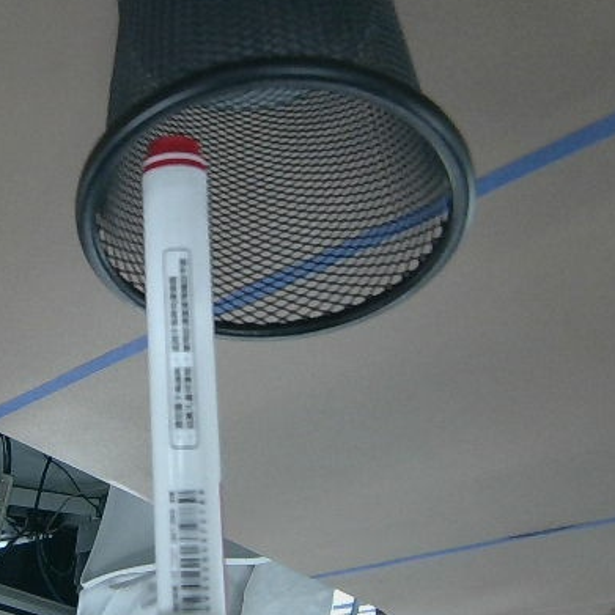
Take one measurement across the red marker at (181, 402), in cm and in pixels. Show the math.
Real size: about 1.2 cm
Edge pixels: (149, 403), (217, 401)
Size in pixels = sqrt((217 - 149)^2 + (403 - 401)^2) = 68 px
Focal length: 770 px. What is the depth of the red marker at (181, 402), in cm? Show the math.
Depth = focal length * real size / size in pixels = 770 * 1.2 / 68 = 13.6 cm
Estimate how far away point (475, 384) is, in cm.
40.1
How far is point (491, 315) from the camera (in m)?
0.348
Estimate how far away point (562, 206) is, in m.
0.289
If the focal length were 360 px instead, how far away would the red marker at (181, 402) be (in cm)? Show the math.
Depth = focal length * real size / size in pixels = 360 * 1.2 / 68 = 6.4 cm
